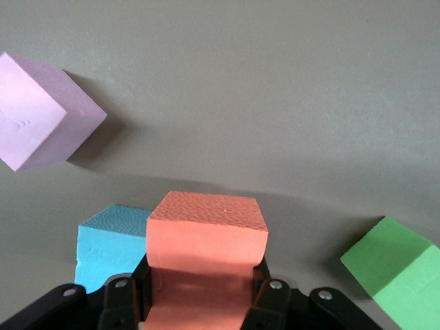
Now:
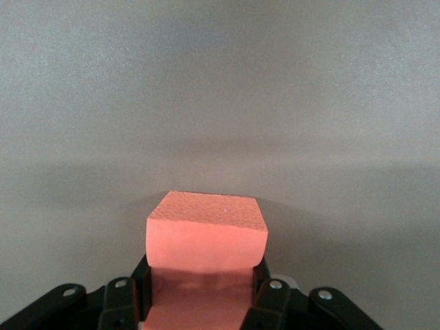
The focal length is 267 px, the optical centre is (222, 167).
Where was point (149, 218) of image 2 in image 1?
moved
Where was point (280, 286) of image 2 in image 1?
on the gripper
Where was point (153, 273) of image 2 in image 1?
on the gripper
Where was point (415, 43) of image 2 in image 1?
out of view
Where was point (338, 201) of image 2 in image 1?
out of view
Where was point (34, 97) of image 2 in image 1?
out of view
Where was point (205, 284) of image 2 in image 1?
moved
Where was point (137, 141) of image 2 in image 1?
out of view
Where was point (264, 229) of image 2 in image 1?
moved
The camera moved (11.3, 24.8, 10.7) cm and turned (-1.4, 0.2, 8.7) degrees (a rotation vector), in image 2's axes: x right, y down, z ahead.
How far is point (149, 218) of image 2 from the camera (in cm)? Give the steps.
Same point in image 1: it moved, so can't triangulate
Estimated depth ~ 12.6 cm
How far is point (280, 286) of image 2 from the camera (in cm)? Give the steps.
Same point in image 1: it moves with the camera, so can't triangulate
Estimated depth ~ 11.4 cm
